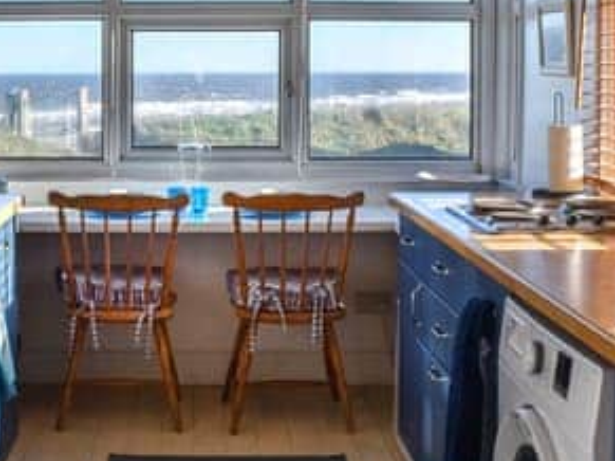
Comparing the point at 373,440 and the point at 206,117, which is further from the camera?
the point at 206,117

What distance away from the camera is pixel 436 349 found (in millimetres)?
3409

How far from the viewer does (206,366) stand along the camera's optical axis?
16.0 feet

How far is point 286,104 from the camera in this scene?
510cm

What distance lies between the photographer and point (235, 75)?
16.7ft

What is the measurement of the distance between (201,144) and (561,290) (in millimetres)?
2898

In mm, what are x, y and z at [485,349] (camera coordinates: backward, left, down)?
(-2753, -390, 263)

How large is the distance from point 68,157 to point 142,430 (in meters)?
1.33

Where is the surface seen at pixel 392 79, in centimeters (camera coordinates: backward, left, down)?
(-515, -36, -65)

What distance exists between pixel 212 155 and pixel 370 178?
675 millimetres

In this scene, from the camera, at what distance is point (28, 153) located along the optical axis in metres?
5.03

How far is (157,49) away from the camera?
503 centimetres

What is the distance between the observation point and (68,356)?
15.6 feet

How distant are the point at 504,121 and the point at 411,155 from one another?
0.44 metres

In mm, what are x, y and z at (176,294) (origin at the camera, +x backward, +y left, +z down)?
(-4516, 493, 243)

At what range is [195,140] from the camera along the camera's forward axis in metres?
5.09

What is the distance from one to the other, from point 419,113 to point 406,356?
1.57 m

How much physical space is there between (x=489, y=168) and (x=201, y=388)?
1.52 m

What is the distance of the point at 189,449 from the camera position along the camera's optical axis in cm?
411

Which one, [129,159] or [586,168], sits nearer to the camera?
[586,168]

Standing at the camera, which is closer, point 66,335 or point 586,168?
point 586,168
